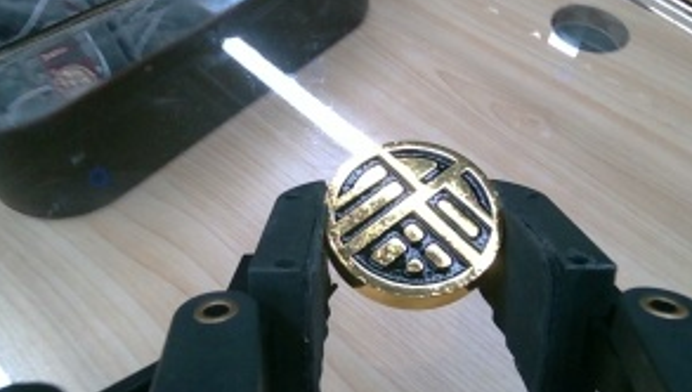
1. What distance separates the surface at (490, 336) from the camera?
21.6 cm
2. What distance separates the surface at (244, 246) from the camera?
24.1 cm
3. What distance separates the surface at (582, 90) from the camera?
29.4 cm
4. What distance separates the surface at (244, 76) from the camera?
27.4 cm
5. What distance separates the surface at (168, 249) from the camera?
24.1 cm
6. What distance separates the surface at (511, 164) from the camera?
26.6 cm
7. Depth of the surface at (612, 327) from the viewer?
6.9 cm
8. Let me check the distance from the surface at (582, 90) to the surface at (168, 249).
24.2 cm
